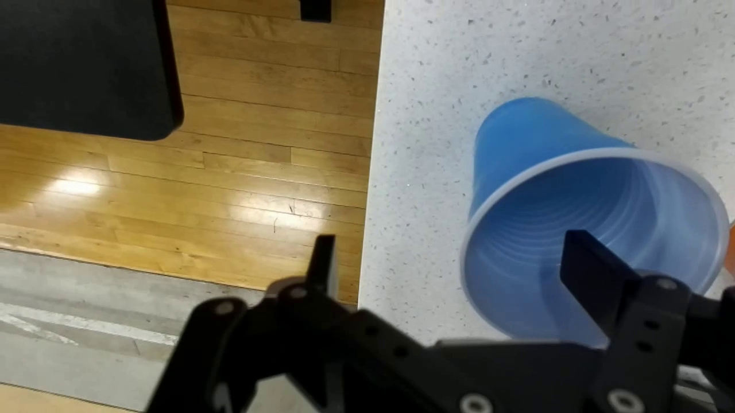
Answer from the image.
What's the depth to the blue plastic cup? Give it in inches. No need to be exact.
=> 6 inches
